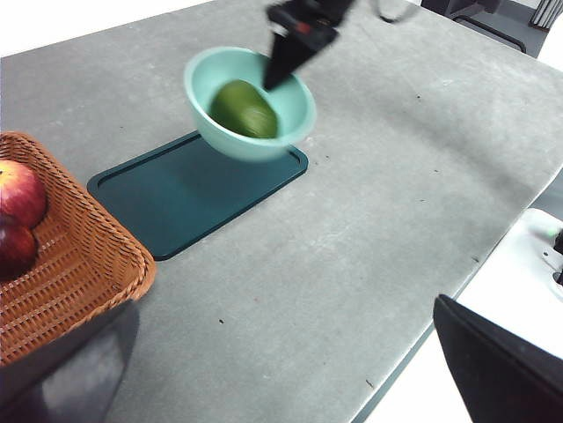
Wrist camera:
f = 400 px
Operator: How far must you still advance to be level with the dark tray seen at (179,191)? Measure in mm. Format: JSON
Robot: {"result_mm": 390}
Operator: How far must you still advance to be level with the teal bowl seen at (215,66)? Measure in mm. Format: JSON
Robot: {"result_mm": 399}
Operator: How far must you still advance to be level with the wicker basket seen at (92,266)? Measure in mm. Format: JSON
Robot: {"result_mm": 274}
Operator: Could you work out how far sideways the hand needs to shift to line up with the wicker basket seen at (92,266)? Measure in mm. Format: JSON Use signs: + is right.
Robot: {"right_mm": -209}
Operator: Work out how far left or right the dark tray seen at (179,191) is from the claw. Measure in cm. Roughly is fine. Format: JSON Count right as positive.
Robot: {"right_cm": -14}
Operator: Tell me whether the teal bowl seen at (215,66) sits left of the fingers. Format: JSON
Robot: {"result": true}
